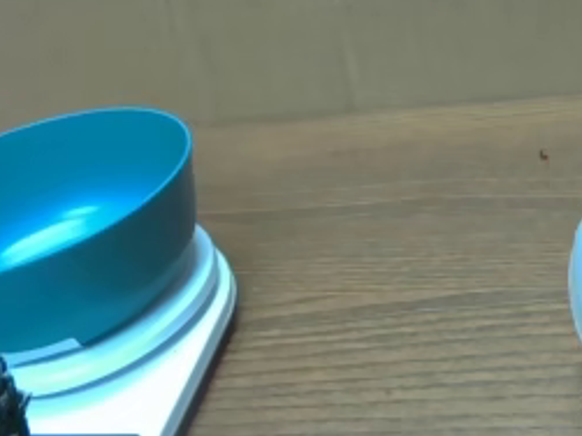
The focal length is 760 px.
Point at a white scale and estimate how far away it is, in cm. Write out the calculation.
Pixel: (114, 388)
Edge pixels: (26, 357), (180, 427)
Size in the image = sqrt((180 - 26)**2 + (427 - 357)**2) = 169 px
True size ~ 7.8 cm
Distance = focal length * true size / size in the image = 760 * 7.8 / 169 = 35.1 cm
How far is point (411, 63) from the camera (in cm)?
62.9
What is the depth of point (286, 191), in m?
0.54
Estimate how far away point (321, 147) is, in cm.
60.0
